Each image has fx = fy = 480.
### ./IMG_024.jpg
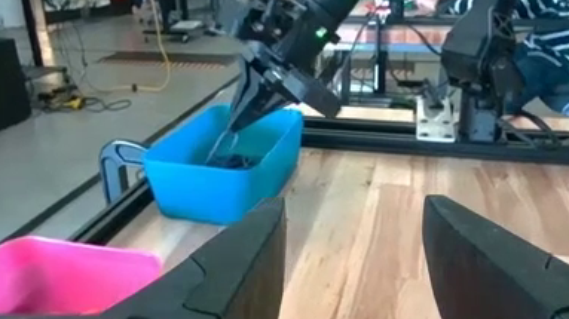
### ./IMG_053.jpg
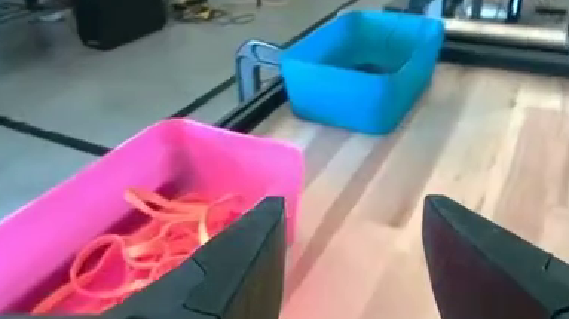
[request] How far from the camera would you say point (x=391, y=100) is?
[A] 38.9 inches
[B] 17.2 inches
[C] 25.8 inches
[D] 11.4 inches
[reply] [B]
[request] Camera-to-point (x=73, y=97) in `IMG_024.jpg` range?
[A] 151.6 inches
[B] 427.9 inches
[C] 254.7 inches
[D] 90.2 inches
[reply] [A]
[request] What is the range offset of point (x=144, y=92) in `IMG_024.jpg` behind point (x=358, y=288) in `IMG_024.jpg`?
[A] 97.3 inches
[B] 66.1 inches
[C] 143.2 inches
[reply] [C]
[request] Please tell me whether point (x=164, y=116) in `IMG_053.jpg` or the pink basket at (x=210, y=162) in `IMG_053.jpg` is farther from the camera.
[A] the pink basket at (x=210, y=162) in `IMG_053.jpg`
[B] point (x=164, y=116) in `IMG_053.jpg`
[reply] [B]
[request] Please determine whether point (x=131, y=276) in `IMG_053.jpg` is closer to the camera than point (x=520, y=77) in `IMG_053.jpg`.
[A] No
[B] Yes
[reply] [B]
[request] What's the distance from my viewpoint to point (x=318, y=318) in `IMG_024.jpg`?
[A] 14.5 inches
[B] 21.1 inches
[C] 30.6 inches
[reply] [A]
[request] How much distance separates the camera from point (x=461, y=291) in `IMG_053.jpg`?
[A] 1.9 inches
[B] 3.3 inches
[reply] [B]
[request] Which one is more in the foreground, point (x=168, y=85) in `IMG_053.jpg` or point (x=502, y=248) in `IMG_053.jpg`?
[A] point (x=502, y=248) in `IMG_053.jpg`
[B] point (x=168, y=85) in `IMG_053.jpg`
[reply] [A]
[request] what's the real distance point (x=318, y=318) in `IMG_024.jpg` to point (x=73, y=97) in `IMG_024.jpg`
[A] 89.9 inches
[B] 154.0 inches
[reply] [B]
